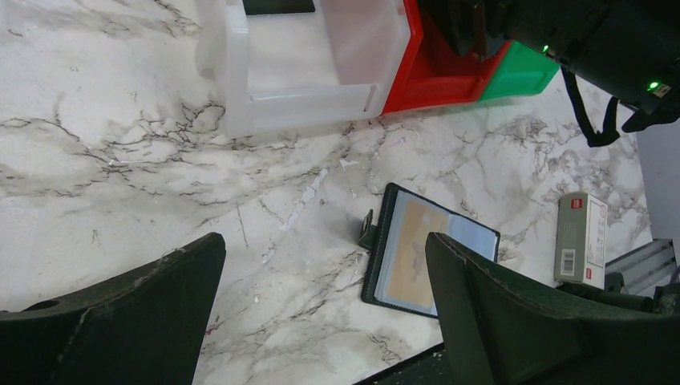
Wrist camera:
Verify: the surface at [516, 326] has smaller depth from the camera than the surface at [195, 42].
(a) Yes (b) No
a
